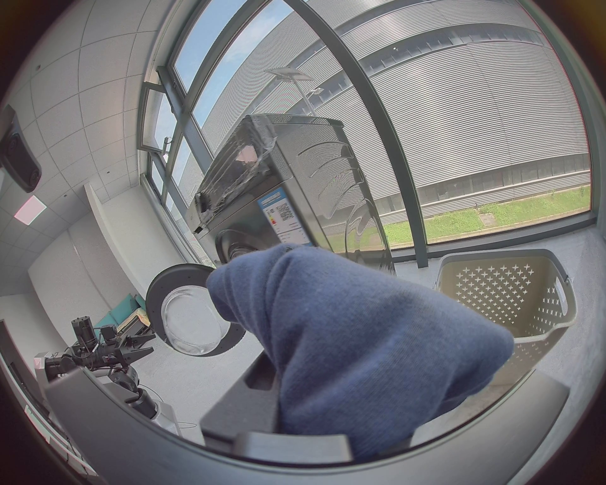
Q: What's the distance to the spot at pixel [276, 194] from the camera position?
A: I'd estimate 25.3 cm.
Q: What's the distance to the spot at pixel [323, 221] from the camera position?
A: I'd estimate 29.0 cm.
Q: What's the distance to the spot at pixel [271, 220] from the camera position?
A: I'd estimate 29.2 cm.
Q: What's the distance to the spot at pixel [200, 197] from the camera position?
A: I'd estimate 38.5 cm.
